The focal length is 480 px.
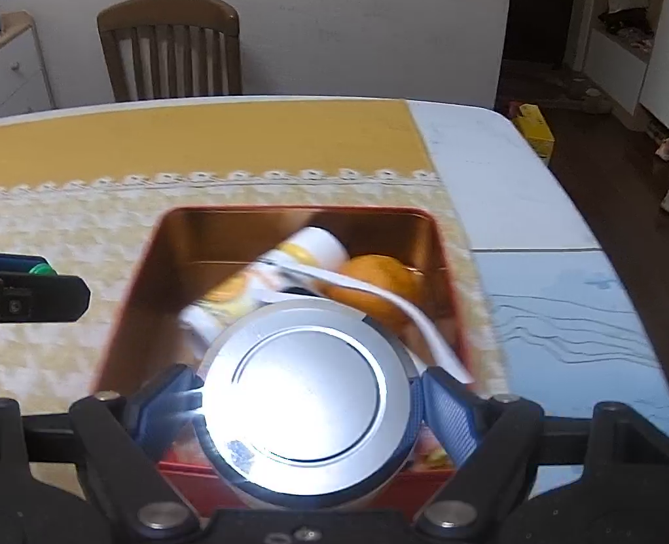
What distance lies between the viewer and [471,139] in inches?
20.35

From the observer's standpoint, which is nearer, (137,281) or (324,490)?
(324,490)

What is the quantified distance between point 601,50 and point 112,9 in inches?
101.57

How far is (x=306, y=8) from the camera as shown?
1096mm

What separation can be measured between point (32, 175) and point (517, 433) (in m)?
0.544

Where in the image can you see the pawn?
(39, 269)

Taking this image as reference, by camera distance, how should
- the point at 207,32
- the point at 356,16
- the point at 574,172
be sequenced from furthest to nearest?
the point at 574,172
the point at 356,16
the point at 207,32

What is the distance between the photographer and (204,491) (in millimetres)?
195

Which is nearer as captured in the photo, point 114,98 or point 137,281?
point 137,281

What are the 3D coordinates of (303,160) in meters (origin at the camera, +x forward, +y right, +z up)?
(0.468, -0.030, 0.109)

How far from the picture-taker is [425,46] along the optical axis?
1182mm

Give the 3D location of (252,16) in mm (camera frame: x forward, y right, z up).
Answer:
(1099, -201, 643)

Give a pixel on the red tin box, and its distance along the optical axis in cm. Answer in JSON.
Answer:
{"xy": [130, 310], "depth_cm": 25.9}

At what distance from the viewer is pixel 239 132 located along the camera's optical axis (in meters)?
0.511

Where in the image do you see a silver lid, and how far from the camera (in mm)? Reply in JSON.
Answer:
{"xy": [307, 390], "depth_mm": 134}

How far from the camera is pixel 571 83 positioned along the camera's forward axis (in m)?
2.455

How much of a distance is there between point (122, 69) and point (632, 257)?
172.3 cm

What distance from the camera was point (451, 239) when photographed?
0.388 metres

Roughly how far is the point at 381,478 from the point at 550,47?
3194mm

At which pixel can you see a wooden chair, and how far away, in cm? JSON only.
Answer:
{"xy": [169, 45], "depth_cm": 108.7}

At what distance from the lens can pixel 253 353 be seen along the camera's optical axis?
5.52 inches
